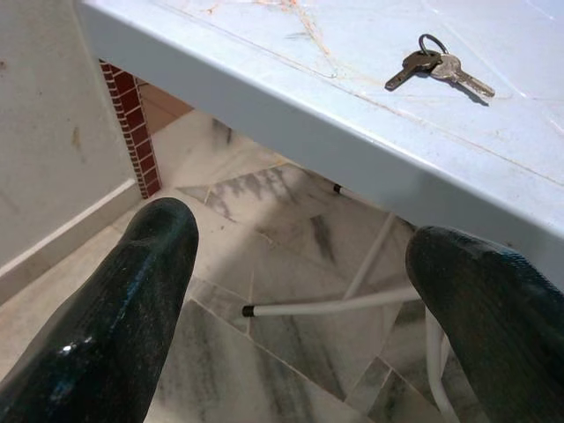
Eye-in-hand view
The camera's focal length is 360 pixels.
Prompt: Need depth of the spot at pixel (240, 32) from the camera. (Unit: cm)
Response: around 22.7 cm

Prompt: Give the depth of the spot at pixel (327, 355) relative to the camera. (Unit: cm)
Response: around 81.3 cm

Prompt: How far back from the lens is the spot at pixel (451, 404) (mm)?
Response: around 781 mm

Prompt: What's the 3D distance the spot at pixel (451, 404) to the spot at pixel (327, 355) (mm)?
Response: around 288 mm

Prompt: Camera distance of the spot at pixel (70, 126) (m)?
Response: around 0.724 m

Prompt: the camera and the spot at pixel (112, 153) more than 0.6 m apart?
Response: yes

